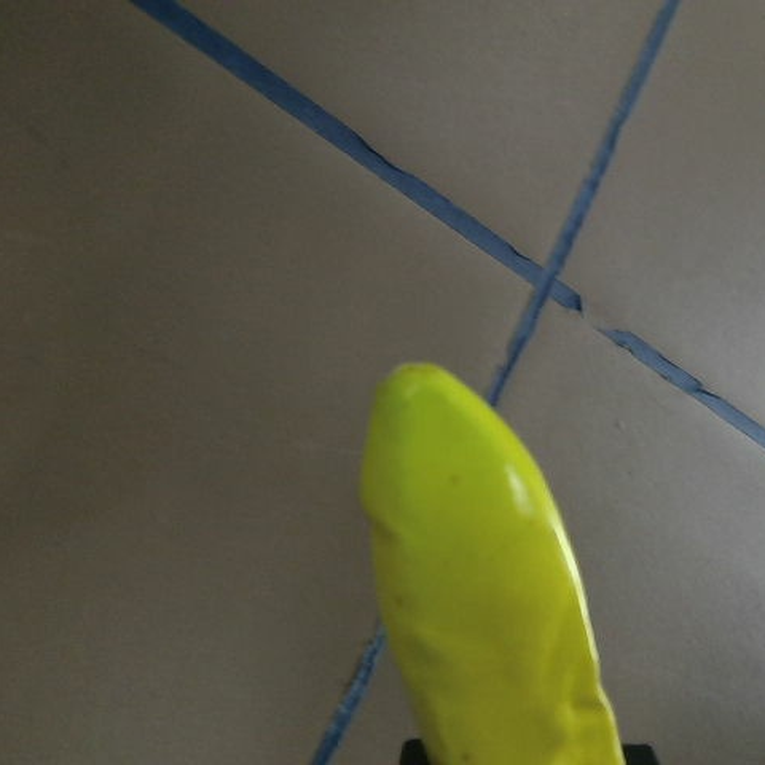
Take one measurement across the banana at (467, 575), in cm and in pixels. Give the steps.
Physical size ≈ 4.1 cm
Opposite edges: (379, 597), (571, 550)
Size in pixels = √((571 - 379)² + (597 - 550)²) = 198 px
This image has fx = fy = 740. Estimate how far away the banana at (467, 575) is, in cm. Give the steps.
Distance = focal length · physical size / size in pixels = 740 · 4.1 / 198 = 15.3 cm
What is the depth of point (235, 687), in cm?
30.1
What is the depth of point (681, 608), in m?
0.405
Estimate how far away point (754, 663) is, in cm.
43.5
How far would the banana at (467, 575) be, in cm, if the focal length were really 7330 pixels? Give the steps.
Distance = focal length · physical size / size in pixels = 7330 · 4.1 / 198 = 151.8 cm
